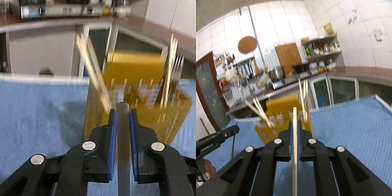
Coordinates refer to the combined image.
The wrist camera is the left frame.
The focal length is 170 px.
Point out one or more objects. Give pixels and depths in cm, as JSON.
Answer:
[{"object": "kitchen counter", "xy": [69, 21], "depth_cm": 104.7}, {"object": "grey metal utensil handle", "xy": [123, 139], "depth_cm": 11.5}, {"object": "yellow slotted utensil holder", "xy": [139, 96], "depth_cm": 29.4}, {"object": "fork", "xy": [178, 66], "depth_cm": 26.7}]

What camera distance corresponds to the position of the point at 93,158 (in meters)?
0.080

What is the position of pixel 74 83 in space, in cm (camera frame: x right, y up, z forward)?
(-6.4, 3.8, 45.1)

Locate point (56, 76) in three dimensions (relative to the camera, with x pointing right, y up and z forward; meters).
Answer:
(-0.349, 0.171, 1.349)

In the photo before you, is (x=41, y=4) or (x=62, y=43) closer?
(x=41, y=4)

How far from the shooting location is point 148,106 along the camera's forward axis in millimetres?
208

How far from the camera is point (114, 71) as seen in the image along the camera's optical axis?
0.250m

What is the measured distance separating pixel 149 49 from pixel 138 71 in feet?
3.380

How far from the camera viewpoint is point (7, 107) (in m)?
0.336

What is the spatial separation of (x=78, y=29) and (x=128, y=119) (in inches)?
48.23

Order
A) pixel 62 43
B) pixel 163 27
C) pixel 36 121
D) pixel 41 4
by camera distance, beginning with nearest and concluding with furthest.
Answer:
pixel 36 121 < pixel 41 4 < pixel 62 43 < pixel 163 27

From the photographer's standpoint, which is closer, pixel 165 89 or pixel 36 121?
pixel 165 89

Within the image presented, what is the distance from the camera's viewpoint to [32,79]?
434 millimetres

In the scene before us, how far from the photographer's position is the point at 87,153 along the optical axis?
3.14 inches

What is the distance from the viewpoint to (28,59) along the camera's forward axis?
42.10 inches

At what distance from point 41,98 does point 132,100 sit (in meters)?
0.215

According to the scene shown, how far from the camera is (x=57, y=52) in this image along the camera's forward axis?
1.221 meters

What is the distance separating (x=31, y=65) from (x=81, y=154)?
3.819 ft
